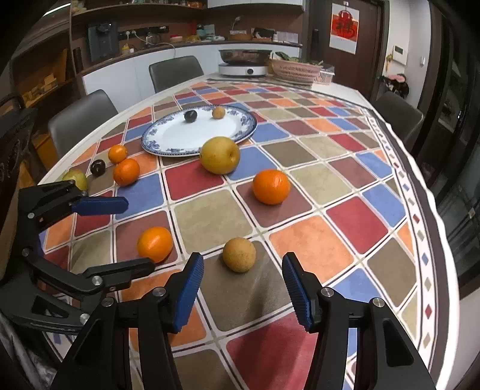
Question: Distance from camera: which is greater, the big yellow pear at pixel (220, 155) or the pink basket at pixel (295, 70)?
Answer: the pink basket

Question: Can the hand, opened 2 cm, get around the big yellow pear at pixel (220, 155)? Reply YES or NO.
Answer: NO

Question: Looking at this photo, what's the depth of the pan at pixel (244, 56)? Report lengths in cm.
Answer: 61.6 cm

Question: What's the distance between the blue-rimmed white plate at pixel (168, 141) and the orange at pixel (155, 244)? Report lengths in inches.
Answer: 8.6 in

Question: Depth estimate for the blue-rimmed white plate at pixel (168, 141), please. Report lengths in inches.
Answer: 11.5 in

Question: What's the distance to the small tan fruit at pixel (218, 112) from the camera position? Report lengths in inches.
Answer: 13.2 in

